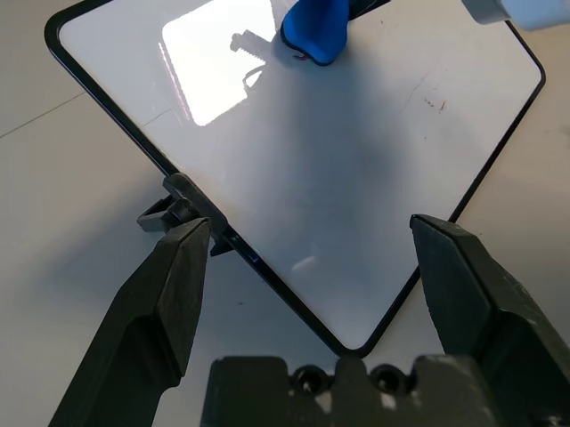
How far does the spot at column 295, row 195 lie from the point of view of this shot?
About 9.5cm.
Which of the two, the board at column 329, row 178 or the spot at column 120, row 55, is further from the camera?
The board at column 329, row 178.
Give me the range from the camera to the spot at column 166, row 18.
About 8.3cm.
Would you say the spot at column 314, row 215 lies more than 20cm from where the camera is? Yes or no?
No.
